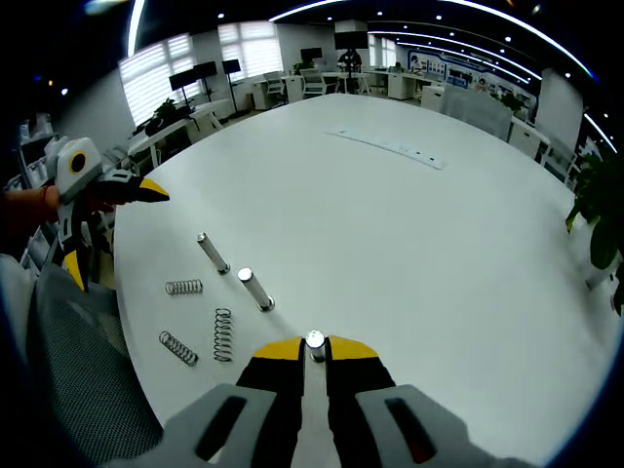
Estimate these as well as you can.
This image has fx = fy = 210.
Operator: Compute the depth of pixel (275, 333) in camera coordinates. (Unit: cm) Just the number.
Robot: 17.6
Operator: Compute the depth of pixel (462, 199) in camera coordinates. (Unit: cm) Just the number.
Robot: 27.6
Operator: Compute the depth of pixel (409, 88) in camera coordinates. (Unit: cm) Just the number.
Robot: 387.8
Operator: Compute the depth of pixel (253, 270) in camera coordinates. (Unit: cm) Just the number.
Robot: 22.5
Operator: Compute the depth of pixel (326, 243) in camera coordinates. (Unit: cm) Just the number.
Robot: 24.2
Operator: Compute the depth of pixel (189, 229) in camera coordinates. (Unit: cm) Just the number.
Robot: 28.6
